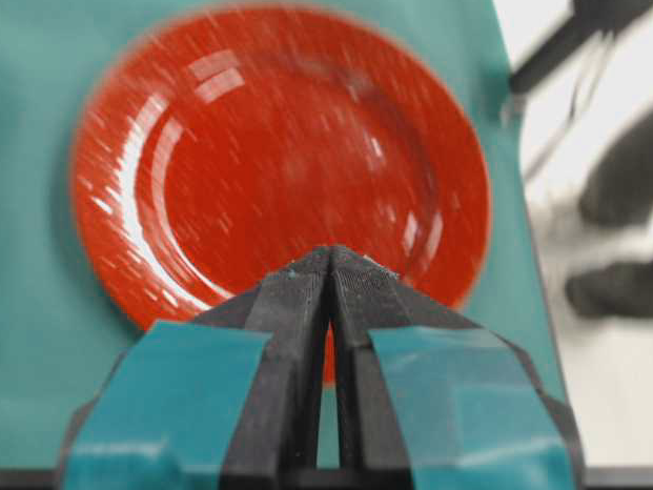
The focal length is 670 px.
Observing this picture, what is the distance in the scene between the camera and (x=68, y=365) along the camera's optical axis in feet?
1.151

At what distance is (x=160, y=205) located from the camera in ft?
1.259

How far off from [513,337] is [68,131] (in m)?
0.301

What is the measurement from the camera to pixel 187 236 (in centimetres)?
38.5

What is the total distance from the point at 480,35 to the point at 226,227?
9.84 inches

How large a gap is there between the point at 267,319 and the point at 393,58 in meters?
0.373

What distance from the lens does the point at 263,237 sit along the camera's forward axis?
398 mm

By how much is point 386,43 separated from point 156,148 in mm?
168

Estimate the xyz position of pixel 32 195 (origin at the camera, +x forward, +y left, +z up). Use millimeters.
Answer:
(370, 164, 28)

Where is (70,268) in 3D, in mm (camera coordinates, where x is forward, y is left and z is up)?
(364, 139, -13)

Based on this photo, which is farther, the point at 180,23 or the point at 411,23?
the point at 411,23

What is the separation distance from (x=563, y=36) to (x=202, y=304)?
283mm

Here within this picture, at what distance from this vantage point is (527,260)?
450mm

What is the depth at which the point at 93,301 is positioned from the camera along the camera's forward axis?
0.363 m

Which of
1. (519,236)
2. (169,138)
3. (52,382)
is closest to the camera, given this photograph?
(52,382)

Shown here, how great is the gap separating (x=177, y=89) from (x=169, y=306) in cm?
13.5

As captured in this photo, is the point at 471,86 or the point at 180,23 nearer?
the point at 180,23

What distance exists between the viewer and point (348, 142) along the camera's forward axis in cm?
43.4

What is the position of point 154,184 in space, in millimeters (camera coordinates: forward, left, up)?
(386, 100, 35)

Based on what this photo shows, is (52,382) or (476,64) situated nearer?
(52,382)

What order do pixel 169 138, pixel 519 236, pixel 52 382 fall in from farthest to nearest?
pixel 519 236
pixel 169 138
pixel 52 382

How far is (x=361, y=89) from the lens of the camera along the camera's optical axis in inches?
17.49

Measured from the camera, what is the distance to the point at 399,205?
0.431m
